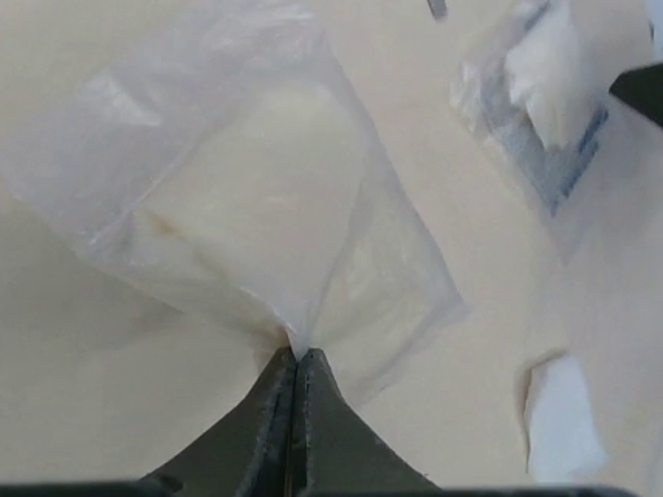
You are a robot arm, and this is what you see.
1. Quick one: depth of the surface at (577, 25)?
35 cm
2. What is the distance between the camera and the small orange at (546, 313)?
not visible
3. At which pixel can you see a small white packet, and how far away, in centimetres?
(558, 414), 33 cm
